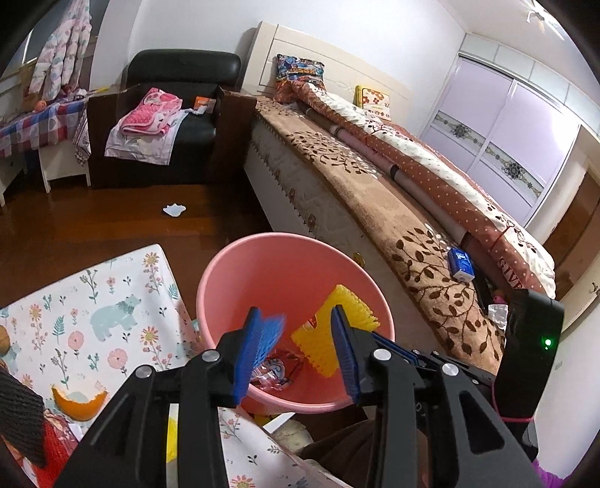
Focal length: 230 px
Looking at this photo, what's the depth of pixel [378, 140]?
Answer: Around 734mm.
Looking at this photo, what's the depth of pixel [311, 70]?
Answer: Around 1277mm.
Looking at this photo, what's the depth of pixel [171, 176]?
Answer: Around 1058mm.
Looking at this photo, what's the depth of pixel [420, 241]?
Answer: Around 472mm.
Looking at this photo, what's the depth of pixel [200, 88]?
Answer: Around 1094mm.
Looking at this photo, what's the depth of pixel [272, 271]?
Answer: Around 322mm.
